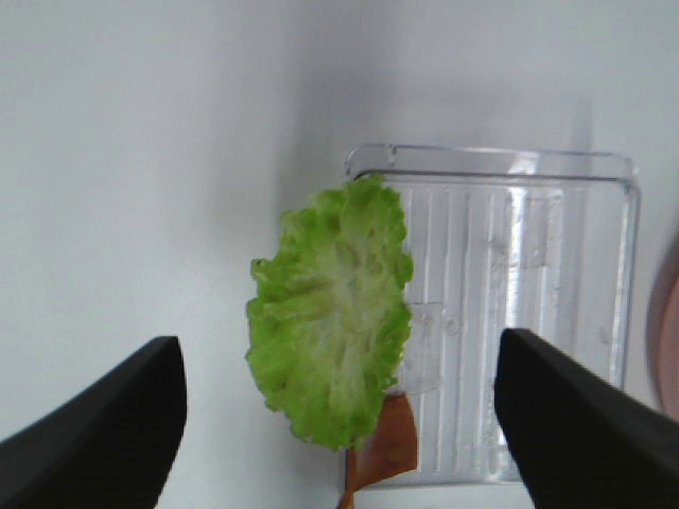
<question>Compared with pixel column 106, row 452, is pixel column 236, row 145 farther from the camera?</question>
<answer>yes</answer>
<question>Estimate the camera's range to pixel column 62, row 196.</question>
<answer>It's 25.0 centimeters away.</answer>
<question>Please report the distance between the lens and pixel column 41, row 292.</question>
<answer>Roughly 25.3 centimeters from the viewpoint.</answer>
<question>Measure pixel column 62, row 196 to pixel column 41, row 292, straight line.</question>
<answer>Around 4.7 centimeters.</answer>
